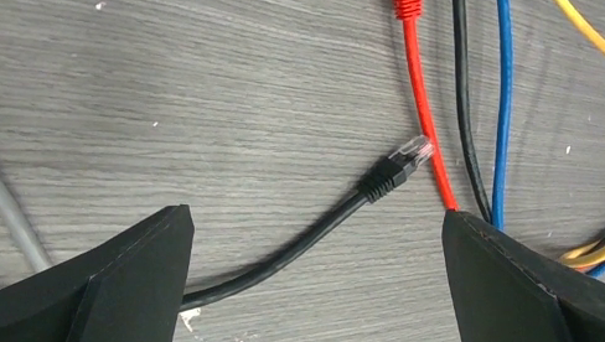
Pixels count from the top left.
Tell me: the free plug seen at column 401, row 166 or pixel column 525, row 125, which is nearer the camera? the free plug seen at column 401, row 166
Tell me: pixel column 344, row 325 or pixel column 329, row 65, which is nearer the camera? pixel column 329, row 65
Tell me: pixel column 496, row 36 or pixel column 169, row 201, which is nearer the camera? pixel column 169, row 201
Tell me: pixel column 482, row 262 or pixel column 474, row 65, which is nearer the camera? pixel column 482, row 262
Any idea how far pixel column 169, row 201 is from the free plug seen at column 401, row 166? about 11.2 cm
